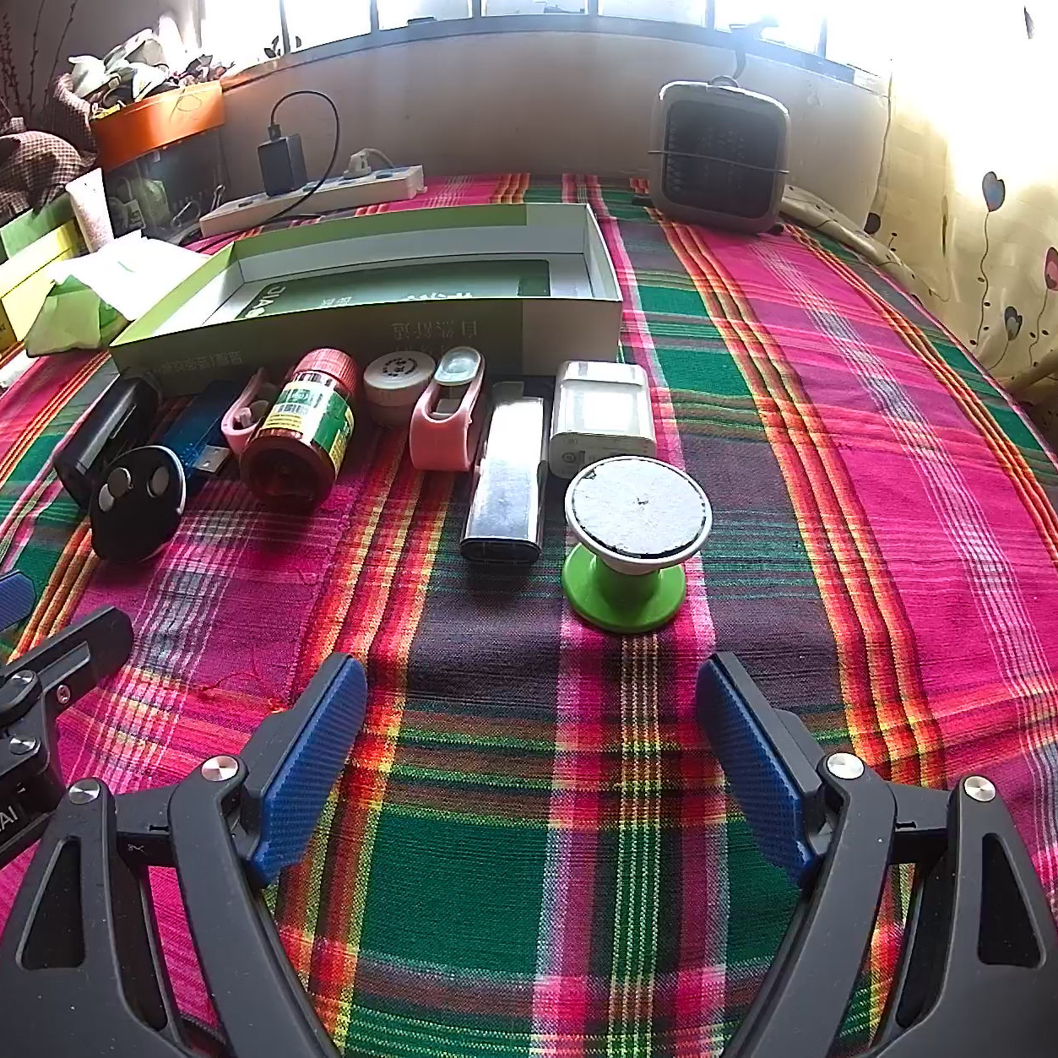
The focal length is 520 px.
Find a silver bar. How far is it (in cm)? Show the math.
Pixel: (504, 485)
Edge pixels: (475, 470), (546, 475)
Apparent span = sqrt((546 - 475)^2 + (475 - 470)^2) = 71 px
True span: about 2.1 cm
Depth = focal length * true span / apparent span = 520 * 2.1 / 71 = 15.4 cm
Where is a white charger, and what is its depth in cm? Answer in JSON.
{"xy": [602, 411], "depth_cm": 16.0}
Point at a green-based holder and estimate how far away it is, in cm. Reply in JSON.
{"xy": [634, 542], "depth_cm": 11.0}
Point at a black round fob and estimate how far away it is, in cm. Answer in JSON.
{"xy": [136, 496], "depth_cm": 14.0}
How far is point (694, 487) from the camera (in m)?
0.12
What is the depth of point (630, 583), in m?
0.13
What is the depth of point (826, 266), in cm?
34.1
